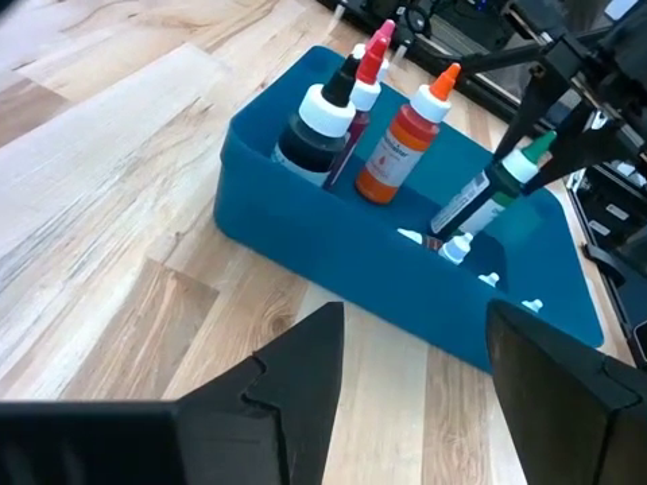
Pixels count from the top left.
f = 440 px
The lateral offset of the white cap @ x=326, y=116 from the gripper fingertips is 3.7 centimetres left.
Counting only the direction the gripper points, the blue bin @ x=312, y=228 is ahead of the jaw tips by 13.5 centimetres.
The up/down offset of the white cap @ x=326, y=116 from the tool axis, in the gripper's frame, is 4.2 centimetres up.
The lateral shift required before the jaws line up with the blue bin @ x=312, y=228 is 4.8 centimetres left.
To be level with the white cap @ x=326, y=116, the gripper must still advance 13.6 centimetres.
